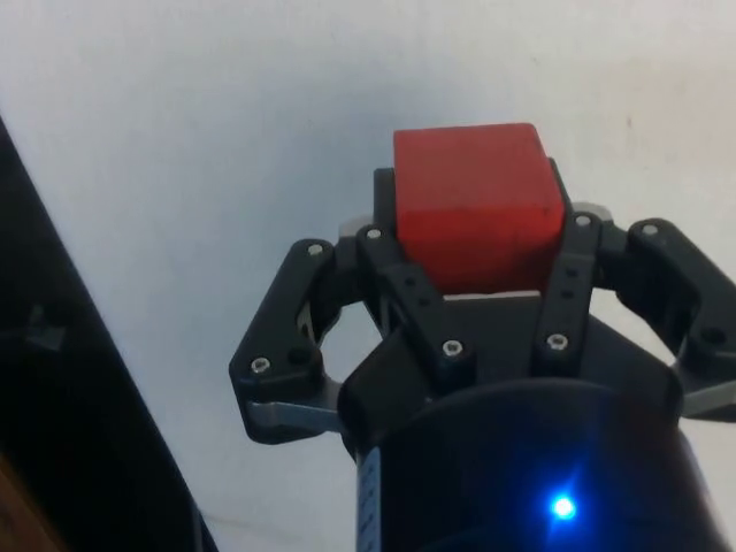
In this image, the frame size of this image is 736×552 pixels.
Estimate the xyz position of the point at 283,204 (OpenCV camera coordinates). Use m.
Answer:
(-0.050, -0.048, 0.398)

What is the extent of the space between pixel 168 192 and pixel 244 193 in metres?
0.044

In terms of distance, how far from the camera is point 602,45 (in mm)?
325

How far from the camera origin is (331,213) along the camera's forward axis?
398mm

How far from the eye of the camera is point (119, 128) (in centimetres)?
37.8

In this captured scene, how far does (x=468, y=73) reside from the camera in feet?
1.113

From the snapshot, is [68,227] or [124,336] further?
[124,336]

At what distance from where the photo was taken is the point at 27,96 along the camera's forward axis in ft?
1.221

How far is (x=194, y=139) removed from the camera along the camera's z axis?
0.378 meters

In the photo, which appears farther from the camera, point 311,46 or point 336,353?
point 336,353

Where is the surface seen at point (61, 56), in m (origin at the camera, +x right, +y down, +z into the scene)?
(-0.156, -0.117, 0.356)

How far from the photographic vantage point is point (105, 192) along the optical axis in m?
0.406

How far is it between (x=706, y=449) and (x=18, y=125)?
0.482 metres

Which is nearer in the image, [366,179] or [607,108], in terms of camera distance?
[607,108]

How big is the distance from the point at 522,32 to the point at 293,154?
13.1 centimetres

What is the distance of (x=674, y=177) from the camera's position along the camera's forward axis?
14.33 inches

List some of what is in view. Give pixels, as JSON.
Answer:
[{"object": "red block", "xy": [475, 197]}]

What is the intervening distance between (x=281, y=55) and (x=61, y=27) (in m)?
0.109
